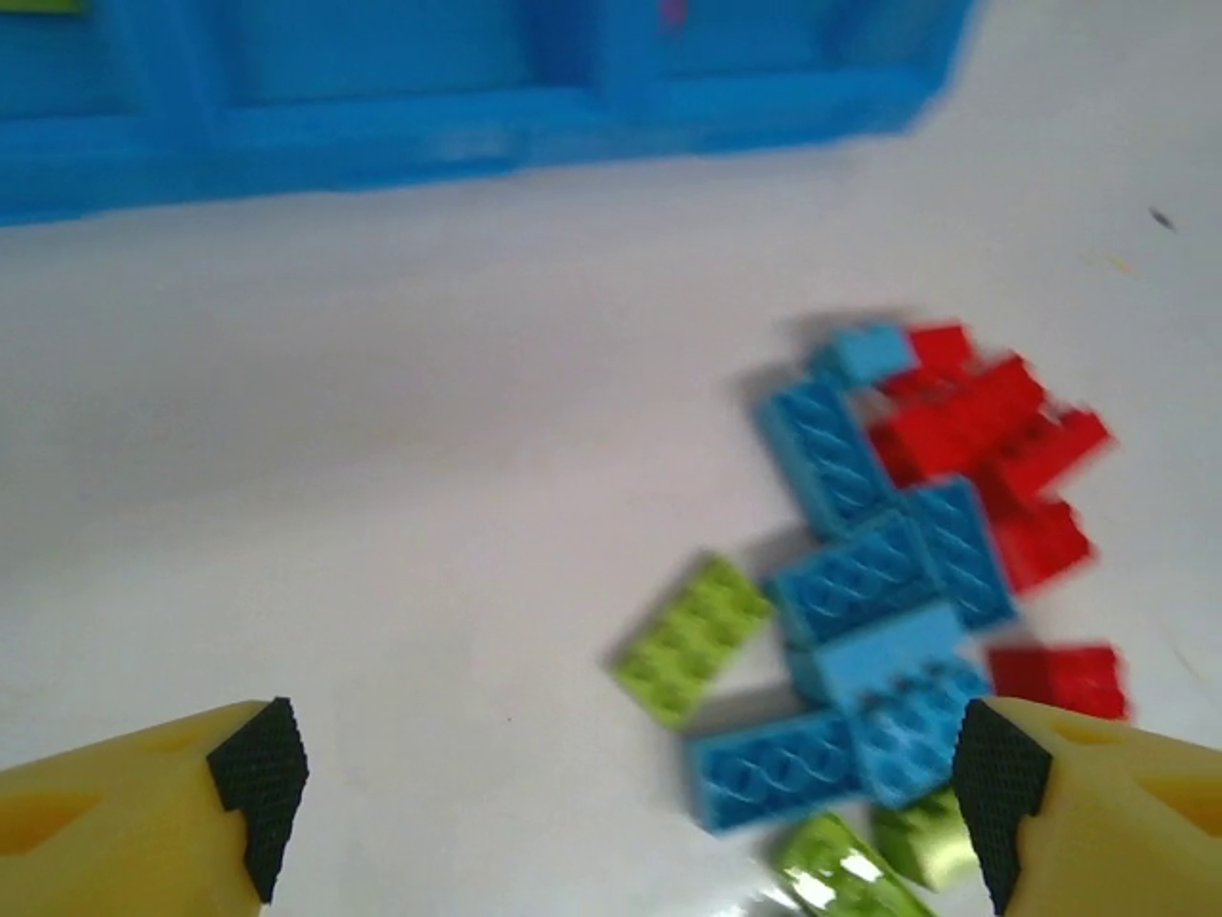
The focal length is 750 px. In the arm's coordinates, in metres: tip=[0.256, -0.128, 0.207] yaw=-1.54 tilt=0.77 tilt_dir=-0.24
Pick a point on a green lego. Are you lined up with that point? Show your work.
Green lego: at (697, 637)
Going straight down, the gripper lands at: (495, 699)
Error right in the image ≈ 0.075 m
Error up in the image ≈ 0.023 m
Image right, in the arm's axes = (cos(yaw), sin(yaw)) = (cos(-1.54), sin(-1.54)) = (0.031, -1.000)
Image up, in the arm's axes = (-sin(yaw), cos(yaw)) = (1.000, 0.031)
Move = error right × image right + error up × image up = 0.075 × (0.031, -1.000) + 0.023 × (1.000, 0.031) = (0.025, -0.074) m
Goal = tip + move = (0.256, -0.128) + (0.025, -0.074) = (0.281, -0.202) m
Length of the move = √(0.025² + (-0.074)²) = 0.078 m
Lined up (within 0.02 m)? 0.078 ≥ 0.02, so no
